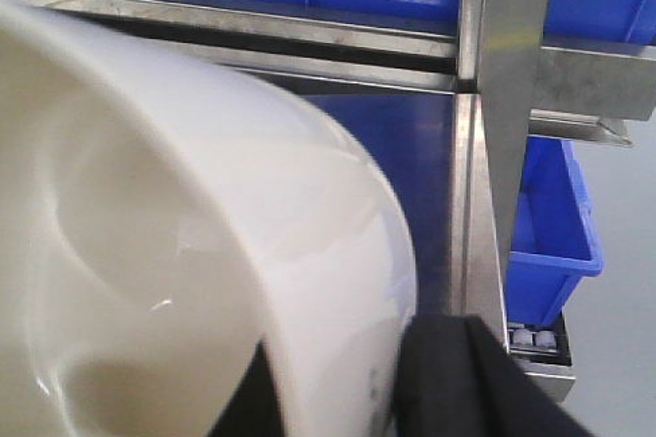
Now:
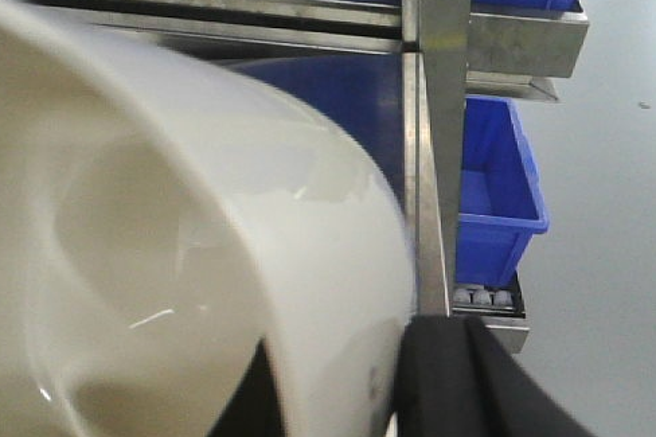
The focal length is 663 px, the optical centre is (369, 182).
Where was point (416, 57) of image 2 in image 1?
[472, 98]
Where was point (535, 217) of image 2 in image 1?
[587, 257]
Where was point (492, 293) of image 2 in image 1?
[534, 333]
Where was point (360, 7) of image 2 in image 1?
[409, 35]
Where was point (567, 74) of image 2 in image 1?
[645, 117]
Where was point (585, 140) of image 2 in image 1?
[633, 156]
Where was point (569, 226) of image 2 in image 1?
[614, 252]
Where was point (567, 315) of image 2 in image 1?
[611, 352]
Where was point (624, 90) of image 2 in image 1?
out of view
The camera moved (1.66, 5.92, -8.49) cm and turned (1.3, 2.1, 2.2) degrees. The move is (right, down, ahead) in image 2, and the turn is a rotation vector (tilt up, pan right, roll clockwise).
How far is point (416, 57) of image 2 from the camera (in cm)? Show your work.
In image 1: (472, 98)
Lens distortion: small
Corrected for the turn = (472, 98) rotated by (-1.3, -2.1, -2.2) degrees = (444, 110)
Parallax in y = 110 - 57 = 53 px
Pixels from centre = 110 - 182 = -72 px
Depth = (focal length · move down - pixels from centre · move ahead) / parallax = (663 · 5.92 - (-72) · (-8.49)) / 53 = (3924.96 - 611.28) / 53 = 3313.68 / 53 = 62.5 cm
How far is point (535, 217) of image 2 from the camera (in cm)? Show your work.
In image 1: (587, 257)
Lens distortion: small
Corrected for the turn = (587, 257) rotated by (-1.3, -2.1, -2.2) degrees = (564, 263)
Parallax in y = 263 - 217 = 46 px
Pixels from centre = 263 - 182 = 81 px
Depth = (focal length · move down - pixels from centre · move ahead) / parallax = (663 · 5.92 - 81 · (-8.49)) / 46 = (3924.96 - (-687.69)) / 46 = 4612.65 / 46 = 100.3 cm
